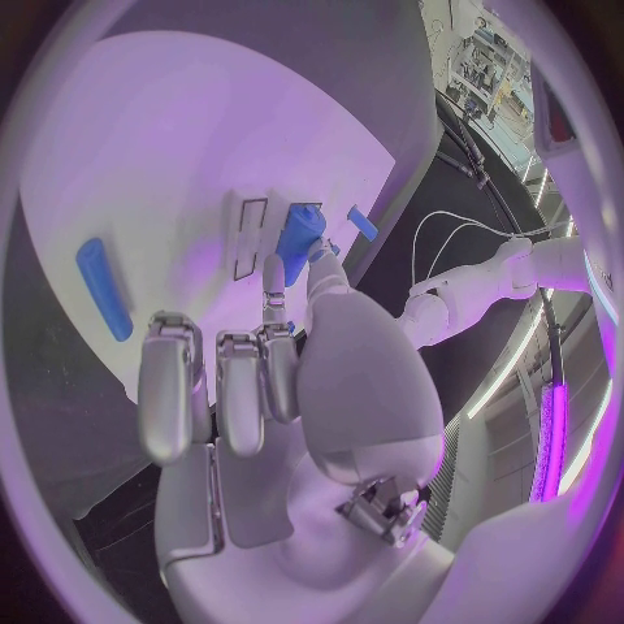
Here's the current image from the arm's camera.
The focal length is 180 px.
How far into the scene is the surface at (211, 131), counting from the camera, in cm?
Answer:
The depth is 6.1 centimeters.
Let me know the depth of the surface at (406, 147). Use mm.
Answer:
It's roughly 235 millimeters from the lens.
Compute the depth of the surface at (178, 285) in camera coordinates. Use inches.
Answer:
I'd say 4.0 inches.
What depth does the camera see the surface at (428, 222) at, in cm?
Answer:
I'd say 55.2 centimeters.
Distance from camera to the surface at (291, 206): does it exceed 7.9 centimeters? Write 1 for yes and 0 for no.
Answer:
1
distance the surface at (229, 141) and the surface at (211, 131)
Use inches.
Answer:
About 0.5 inches.
